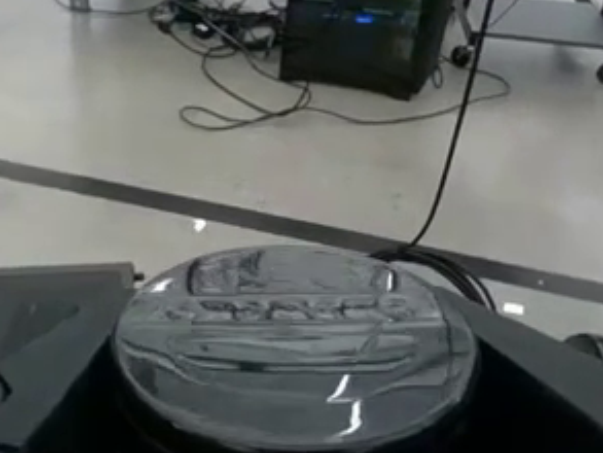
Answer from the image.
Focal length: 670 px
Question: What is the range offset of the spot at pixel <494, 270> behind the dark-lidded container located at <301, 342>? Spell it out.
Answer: One hundred fifty-two centimetres

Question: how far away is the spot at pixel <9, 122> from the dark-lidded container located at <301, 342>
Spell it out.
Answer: One hundred ninety-six centimetres

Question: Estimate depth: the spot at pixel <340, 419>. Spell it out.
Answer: Seven centimetres

